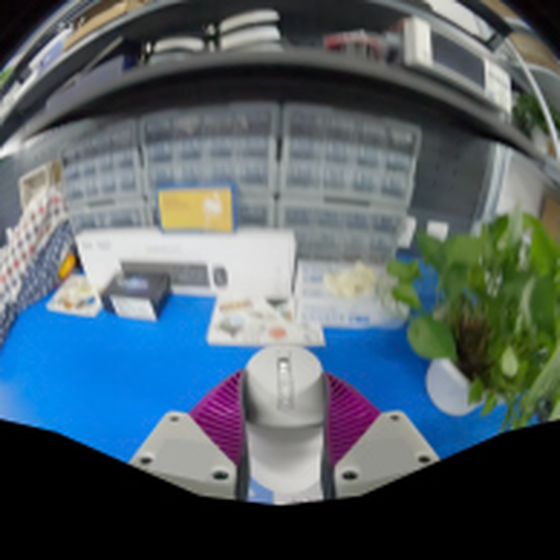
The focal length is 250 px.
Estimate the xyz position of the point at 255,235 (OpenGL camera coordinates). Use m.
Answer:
(-0.046, 0.084, -0.466)

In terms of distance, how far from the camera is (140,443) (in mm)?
252

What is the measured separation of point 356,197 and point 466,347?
0.349 m

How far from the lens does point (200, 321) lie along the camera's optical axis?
18.28 inches

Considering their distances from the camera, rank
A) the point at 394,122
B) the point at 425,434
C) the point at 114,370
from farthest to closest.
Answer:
the point at 394,122, the point at 114,370, the point at 425,434

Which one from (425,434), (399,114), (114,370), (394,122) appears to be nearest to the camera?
(425,434)

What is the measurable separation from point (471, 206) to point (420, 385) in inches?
24.75

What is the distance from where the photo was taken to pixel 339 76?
305mm

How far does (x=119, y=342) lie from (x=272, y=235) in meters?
0.361

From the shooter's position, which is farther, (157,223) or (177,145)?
(157,223)

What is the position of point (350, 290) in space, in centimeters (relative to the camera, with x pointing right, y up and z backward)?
(12.7, -1.8, -44.3)

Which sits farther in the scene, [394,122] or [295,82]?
[295,82]

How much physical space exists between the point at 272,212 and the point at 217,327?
24.9 cm

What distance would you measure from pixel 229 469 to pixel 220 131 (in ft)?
1.589

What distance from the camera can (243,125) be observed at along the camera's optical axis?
394 mm

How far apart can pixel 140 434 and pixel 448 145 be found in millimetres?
941

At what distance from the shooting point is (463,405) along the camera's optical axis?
0.266m

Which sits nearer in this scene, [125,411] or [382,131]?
[125,411]

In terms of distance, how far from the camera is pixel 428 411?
30.7cm

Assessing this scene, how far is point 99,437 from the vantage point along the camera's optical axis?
0.777 ft

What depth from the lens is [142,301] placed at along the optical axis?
42.8 centimetres

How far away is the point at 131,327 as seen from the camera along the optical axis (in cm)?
43.3

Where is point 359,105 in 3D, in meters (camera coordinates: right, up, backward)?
(0.194, 0.427, -0.485)
